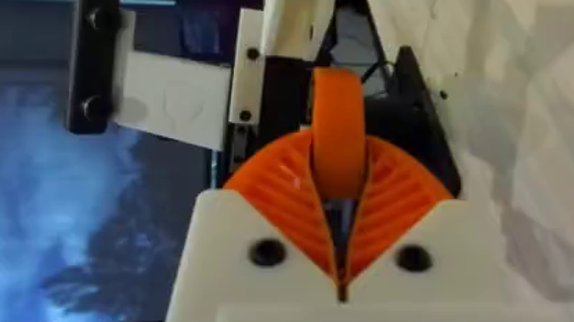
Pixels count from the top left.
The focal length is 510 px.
Prompt: Depth to the spot at pixel (79,191), please. Answer in m. Digits only.
Response: 2.41

Prompt: the depth at the spot at pixel (183,306)? Answer in m. Digits only.
Response: 0.13

Prompt: Where along the depth axis is the spot at pixel (145,195), counting from the camera? Answer in m. Digits only.
Response: 2.45

Prompt: does the spot at pixel (72,315) sit further than 1 m away from the lens
Answer yes or no.
Response: Yes.

Prompt: Of the two, the spot at pixel (565,102) and the spot at pixel (28,263), which is closest to the camera?
Response: spot at pixel (565,102)

Prompt: How far is the spot at pixel (145,195) away from the spot at pixel (183,306)? Answer in m. Digits only.
Response: 2.42

Prompt: Depth of the spot at pixel (115,249) from the viewer? Answer in m. Digits only.
Response: 2.36

